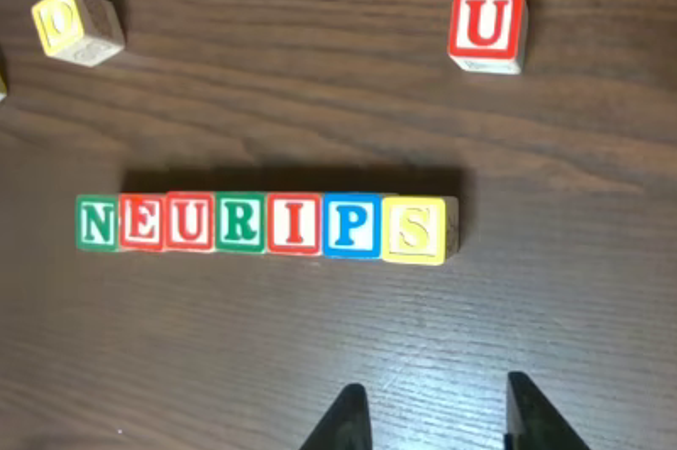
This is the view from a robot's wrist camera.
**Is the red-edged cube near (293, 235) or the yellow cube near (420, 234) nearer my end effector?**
the yellow cube

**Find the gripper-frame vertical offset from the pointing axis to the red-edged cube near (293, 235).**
down: 4.6 centimeters

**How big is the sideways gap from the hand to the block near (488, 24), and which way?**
right: 2.8 centimeters

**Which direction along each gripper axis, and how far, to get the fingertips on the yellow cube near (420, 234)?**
left: 0.1 centimeters, down: 3.8 centimeters, forward: 15.4 centimeters

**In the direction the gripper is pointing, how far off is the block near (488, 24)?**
17.8 centimeters

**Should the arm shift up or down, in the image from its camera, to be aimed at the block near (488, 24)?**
up

